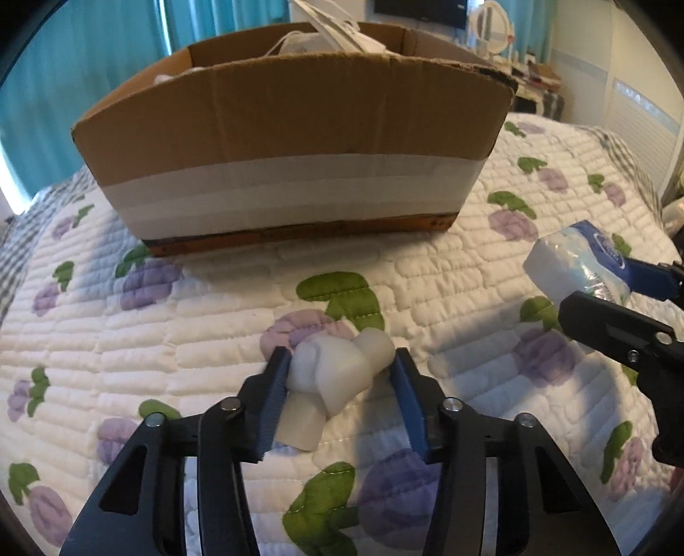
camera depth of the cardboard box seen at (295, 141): 0.093 metres
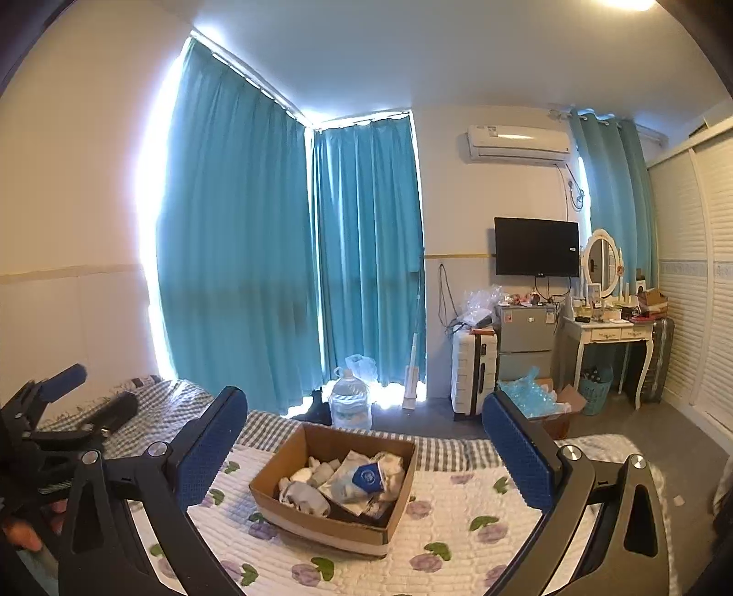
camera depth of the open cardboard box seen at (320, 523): 0.297 metres
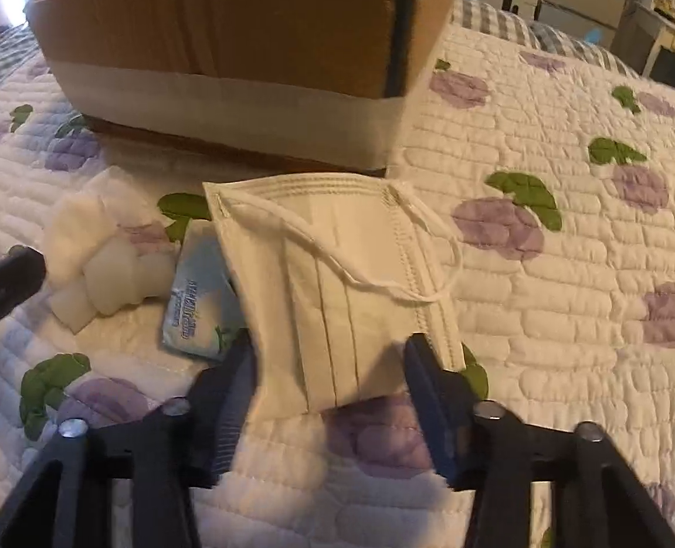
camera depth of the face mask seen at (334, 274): 0.120 metres
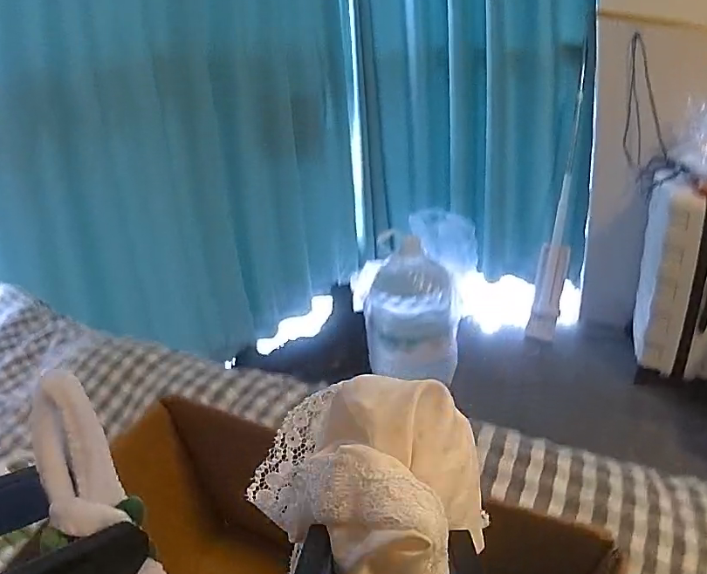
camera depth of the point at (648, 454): 1.275 metres
